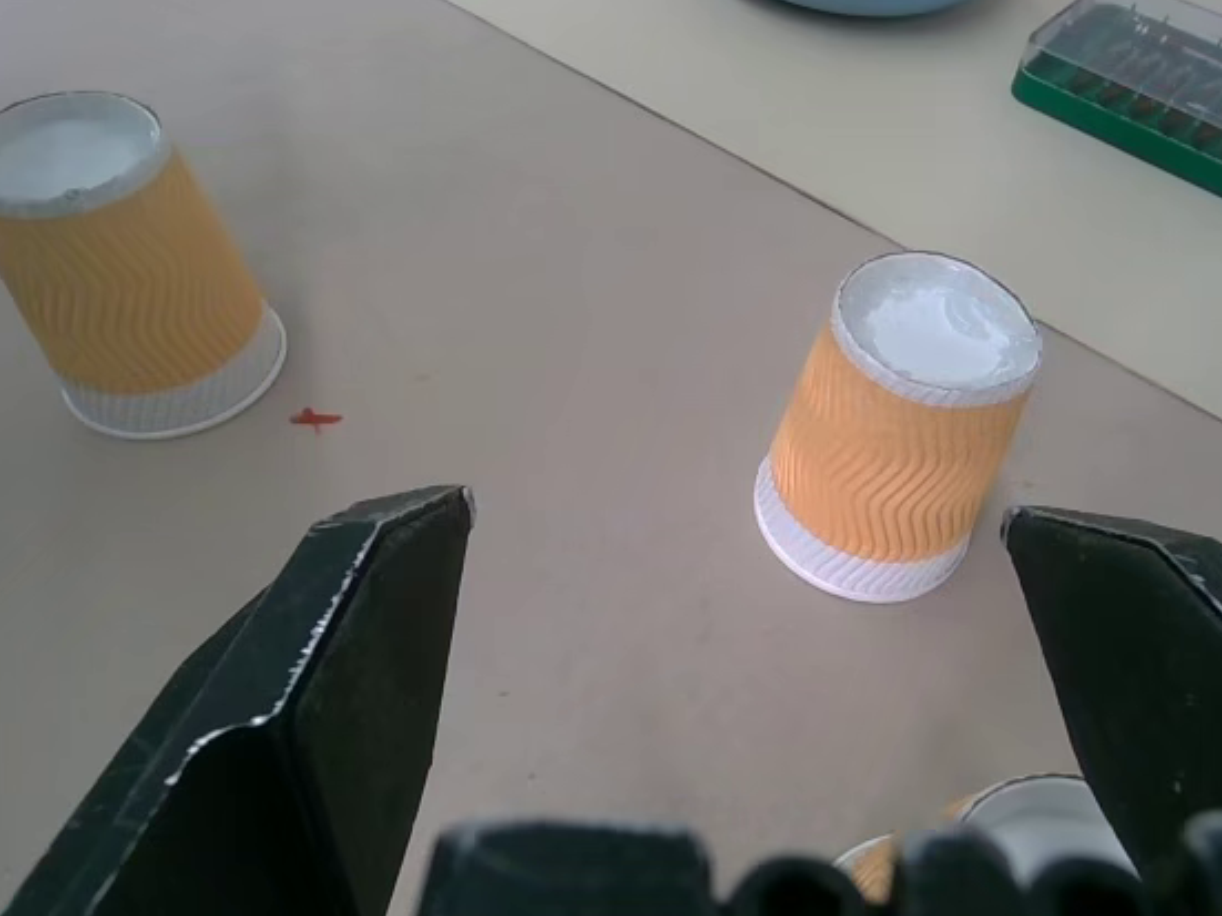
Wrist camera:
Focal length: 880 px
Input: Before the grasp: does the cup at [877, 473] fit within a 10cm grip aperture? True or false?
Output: true
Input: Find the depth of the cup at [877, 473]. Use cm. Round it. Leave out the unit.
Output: 24
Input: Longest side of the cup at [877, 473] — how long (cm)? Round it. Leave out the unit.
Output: 10
